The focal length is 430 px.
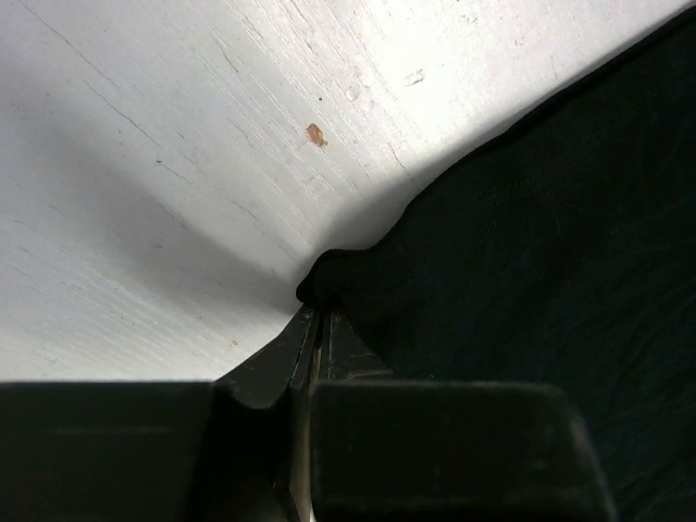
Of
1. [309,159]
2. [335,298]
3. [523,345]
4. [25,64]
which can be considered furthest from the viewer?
[523,345]

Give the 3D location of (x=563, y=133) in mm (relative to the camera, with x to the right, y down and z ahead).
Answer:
(67, -39, 126)

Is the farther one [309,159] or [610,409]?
[610,409]

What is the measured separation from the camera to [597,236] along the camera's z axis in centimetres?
15.8

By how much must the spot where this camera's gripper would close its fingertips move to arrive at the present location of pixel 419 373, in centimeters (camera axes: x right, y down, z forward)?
(3.9, 3.0, 3.3)

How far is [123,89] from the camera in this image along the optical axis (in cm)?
9.5

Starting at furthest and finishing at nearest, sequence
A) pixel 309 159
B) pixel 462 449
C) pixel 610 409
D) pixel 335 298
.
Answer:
1. pixel 610 409
2. pixel 335 298
3. pixel 309 159
4. pixel 462 449

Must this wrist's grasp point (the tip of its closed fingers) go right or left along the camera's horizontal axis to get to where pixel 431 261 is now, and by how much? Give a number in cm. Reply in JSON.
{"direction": "right", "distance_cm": 3.6}

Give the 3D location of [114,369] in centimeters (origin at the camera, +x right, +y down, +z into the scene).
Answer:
(-7.8, 3.6, 14.6)

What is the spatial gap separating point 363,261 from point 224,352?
0.061m

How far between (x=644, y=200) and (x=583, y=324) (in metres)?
0.064

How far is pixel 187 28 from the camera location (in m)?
0.091

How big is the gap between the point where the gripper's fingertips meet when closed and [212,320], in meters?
0.038

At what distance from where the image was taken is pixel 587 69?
0.384ft

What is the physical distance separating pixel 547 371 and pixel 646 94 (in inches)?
5.19

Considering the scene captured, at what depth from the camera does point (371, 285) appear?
0.144m

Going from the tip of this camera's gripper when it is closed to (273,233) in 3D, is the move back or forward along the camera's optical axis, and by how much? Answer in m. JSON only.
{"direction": "back", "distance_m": 0.022}

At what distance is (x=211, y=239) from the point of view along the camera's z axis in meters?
0.124

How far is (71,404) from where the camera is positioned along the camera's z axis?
0.108 ft

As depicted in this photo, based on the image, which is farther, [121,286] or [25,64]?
[121,286]

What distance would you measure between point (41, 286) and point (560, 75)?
157 millimetres

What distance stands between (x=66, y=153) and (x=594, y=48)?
5.43 inches

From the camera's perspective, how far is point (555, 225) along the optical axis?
150 mm

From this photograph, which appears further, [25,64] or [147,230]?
[147,230]

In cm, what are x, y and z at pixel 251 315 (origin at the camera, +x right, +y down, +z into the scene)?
(-3.0, 1.7, 14.5)

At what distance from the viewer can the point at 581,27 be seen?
0.110 meters

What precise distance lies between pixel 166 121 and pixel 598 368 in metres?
0.227
